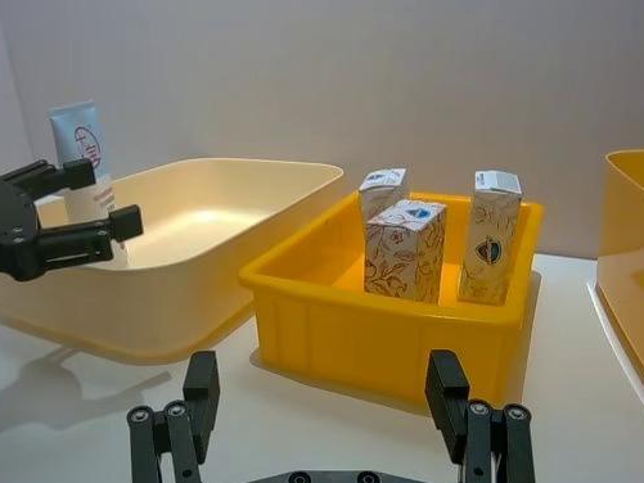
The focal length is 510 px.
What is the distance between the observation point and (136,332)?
35.3 cm

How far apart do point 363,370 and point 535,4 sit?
14.70 inches

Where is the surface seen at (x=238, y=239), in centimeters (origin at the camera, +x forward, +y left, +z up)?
(39.0, 6.5, 0.1)

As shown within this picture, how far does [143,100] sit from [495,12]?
472mm

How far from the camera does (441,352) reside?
0.564 ft

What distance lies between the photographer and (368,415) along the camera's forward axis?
0.310 meters

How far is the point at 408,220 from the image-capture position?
0.330m

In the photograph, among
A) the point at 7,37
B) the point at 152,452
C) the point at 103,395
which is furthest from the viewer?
the point at 7,37

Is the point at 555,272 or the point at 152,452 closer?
the point at 152,452

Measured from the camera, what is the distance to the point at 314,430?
299 mm

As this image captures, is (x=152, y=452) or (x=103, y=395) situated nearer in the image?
(x=152, y=452)

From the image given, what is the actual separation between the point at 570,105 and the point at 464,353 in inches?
12.53

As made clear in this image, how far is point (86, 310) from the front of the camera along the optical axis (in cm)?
36.1

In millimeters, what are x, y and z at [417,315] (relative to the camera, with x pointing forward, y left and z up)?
(281, -52, -41)

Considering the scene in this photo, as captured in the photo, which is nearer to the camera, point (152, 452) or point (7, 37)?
point (152, 452)

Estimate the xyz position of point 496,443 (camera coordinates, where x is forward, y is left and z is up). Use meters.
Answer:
(0.144, -0.050, -0.058)

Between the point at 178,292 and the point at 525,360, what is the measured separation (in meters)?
0.251

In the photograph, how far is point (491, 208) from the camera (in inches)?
15.76

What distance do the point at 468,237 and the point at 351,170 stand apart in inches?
8.99

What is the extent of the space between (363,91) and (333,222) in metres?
0.189

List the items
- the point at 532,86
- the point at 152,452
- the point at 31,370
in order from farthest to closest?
1. the point at 532,86
2. the point at 31,370
3. the point at 152,452

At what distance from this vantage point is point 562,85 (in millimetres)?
489

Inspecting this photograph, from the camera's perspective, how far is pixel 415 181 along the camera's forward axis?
58.2 centimetres
